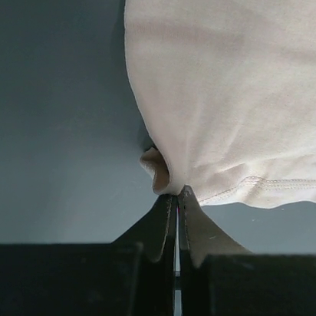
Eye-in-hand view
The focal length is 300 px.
**Question:** depth from camera for the beige t-shirt at (272, 84)
**Answer:** 13.0 centimetres.

**Question:** Looking at this photo, what's the depth of point (130, 72)?
**Answer:** 11.9 centimetres.

**Question:** Tell me the distance from the viewpoint to point (169, 253).
**Answer:** 7.5 centimetres.

